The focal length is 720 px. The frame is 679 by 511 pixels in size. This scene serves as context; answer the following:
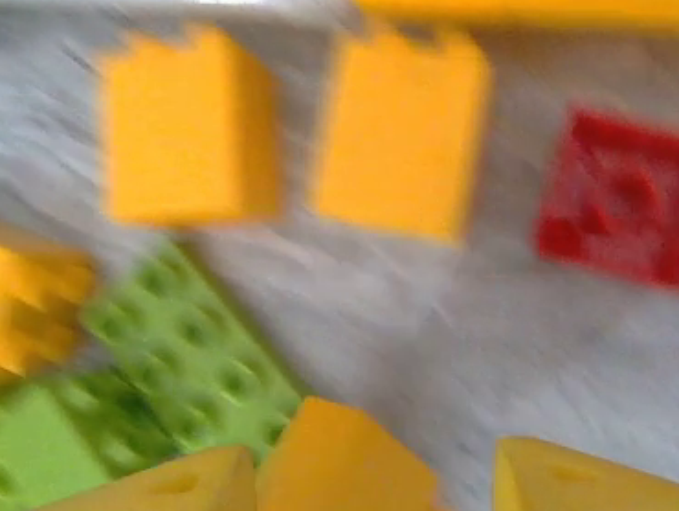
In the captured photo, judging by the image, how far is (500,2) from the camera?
0.457 ft

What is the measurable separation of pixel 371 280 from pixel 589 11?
8.0 centimetres

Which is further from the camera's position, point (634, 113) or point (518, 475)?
point (634, 113)

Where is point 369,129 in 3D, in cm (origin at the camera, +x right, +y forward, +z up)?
(0.6, 14.7, 2.6)

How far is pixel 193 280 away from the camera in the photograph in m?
0.18

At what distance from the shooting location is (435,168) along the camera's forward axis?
0.14 m

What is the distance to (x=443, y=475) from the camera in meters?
0.17

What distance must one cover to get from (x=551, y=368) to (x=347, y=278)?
0.175 ft

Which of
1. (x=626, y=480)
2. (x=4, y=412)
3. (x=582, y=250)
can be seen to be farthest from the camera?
(x=4, y=412)

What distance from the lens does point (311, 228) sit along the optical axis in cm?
18.2

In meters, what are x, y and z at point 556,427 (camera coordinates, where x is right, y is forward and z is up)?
(0.051, 0.168, -0.040)

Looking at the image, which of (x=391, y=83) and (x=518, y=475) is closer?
(x=518, y=475)

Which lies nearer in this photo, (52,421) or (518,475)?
(518,475)

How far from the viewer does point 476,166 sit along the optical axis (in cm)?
17.3

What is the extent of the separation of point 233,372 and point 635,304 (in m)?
0.10

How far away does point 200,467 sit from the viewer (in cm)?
8.5

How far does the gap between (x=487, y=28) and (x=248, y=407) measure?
109 millimetres

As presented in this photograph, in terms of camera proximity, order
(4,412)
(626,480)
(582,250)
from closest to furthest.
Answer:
1. (626,480)
2. (582,250)
3. (4,412)

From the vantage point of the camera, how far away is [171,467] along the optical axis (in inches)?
3.38

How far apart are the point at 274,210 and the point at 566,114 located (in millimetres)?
74

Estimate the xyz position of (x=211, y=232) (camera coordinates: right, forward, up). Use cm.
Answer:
(-3.3, 18.9, 0.6)

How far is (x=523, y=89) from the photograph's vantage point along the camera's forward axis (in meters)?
0.17
